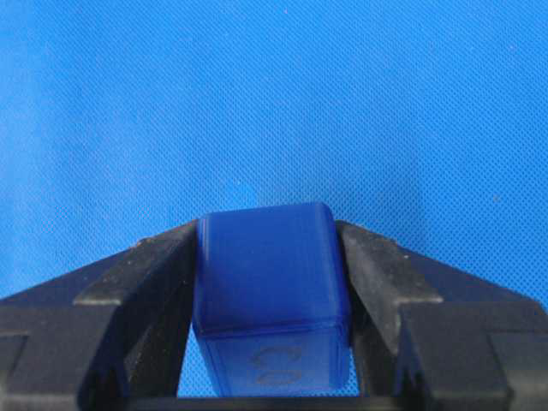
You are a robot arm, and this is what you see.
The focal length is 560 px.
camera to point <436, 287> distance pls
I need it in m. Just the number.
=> 0.096
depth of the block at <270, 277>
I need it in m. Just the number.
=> 0.135
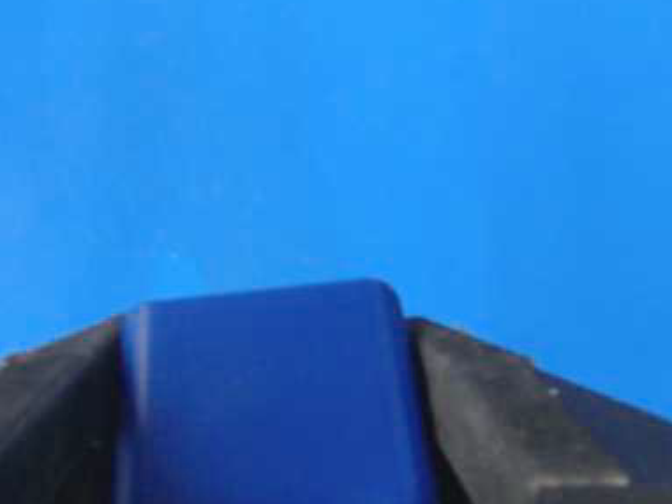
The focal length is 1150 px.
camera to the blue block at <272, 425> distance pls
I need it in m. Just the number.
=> 0.136
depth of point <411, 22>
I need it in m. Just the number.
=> 0.300
